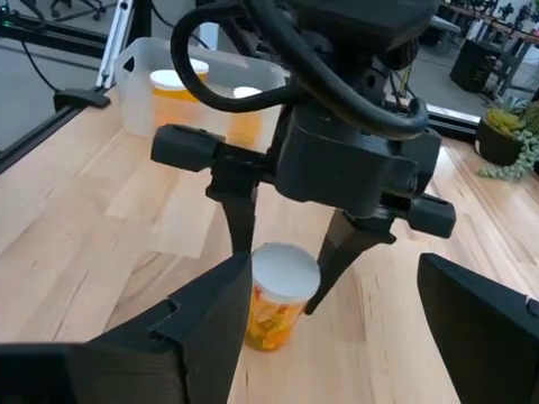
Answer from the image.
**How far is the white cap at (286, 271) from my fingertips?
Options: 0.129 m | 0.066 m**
0.129 m

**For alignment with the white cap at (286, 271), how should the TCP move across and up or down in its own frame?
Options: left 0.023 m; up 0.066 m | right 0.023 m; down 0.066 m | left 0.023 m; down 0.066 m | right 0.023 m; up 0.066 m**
left 0.023 m; down 0.066 m

